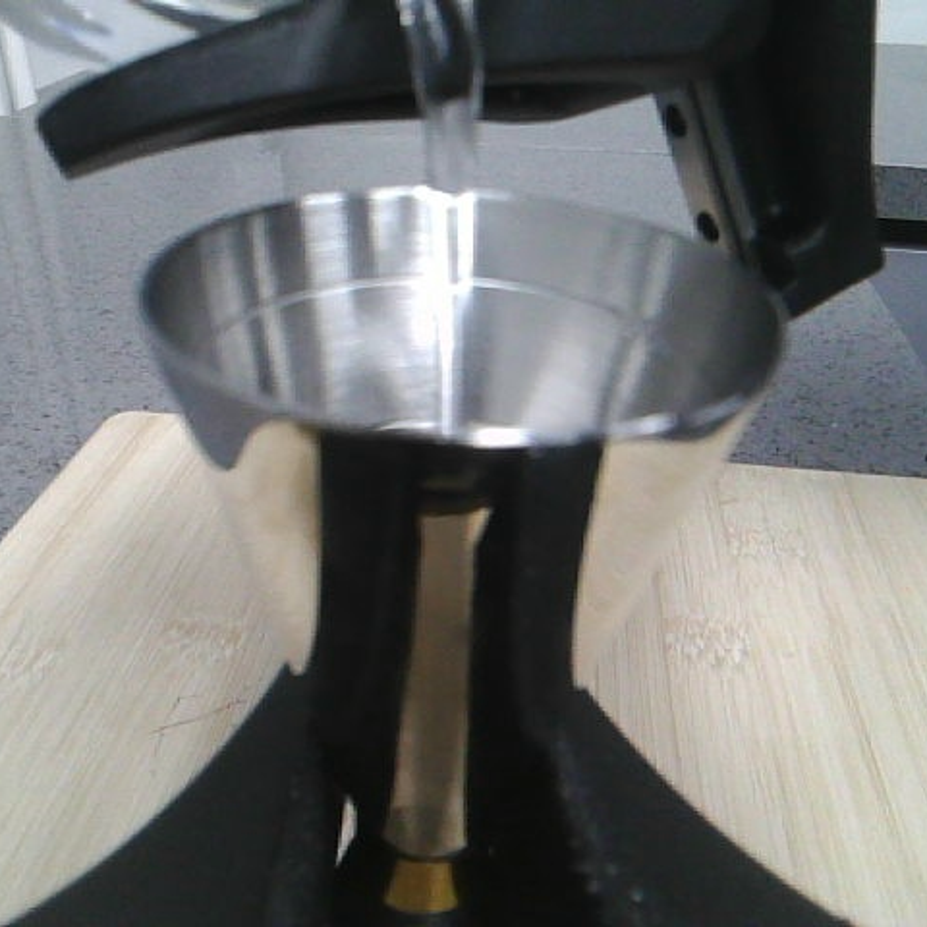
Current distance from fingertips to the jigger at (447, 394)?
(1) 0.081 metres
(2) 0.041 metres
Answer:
2
